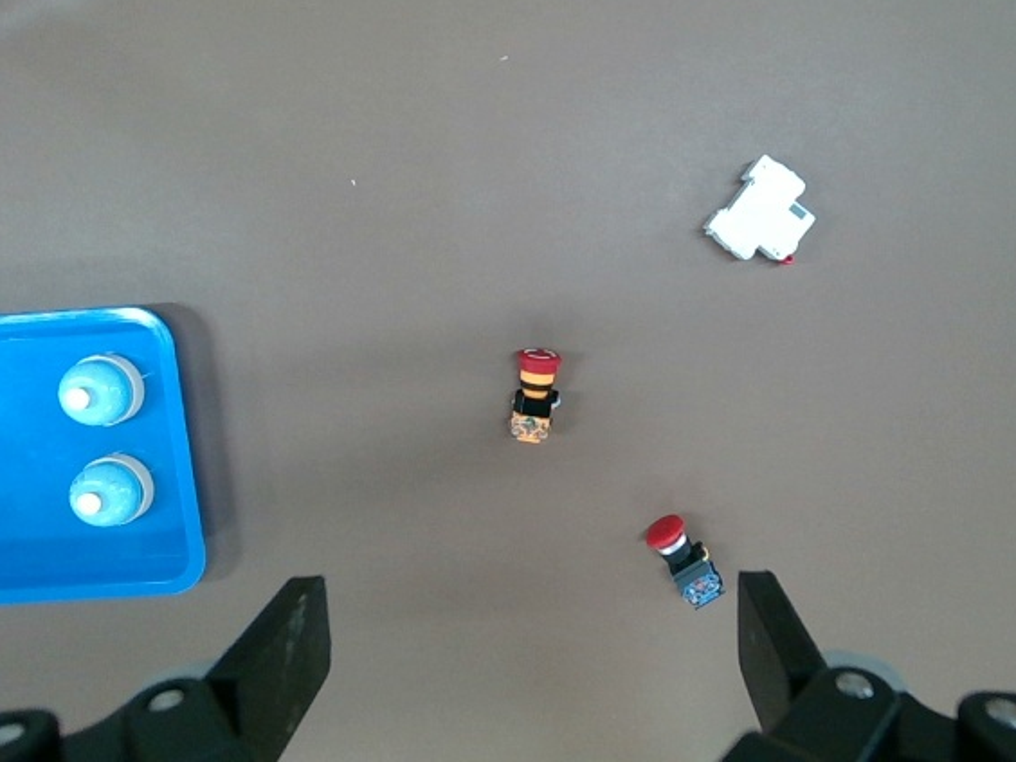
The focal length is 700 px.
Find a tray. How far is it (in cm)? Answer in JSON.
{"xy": [53, 555], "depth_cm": 65.5}
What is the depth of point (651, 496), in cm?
63.1
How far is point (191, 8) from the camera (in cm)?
58.6
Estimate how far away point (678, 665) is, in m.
0.65
